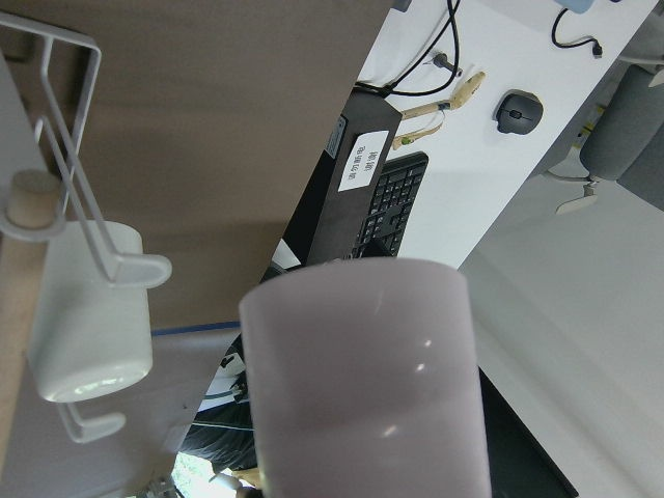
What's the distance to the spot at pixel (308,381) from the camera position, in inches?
It's roughly 5 in from the lens.
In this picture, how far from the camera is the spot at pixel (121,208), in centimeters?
Somewhere near 38 cm.
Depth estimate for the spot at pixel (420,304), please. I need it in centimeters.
The depth is 12 cm.
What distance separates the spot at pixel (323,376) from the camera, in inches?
About 4 in from the camera.
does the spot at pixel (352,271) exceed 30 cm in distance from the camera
No.
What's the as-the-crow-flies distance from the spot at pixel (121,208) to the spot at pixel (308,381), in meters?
About 0.32 m apart.
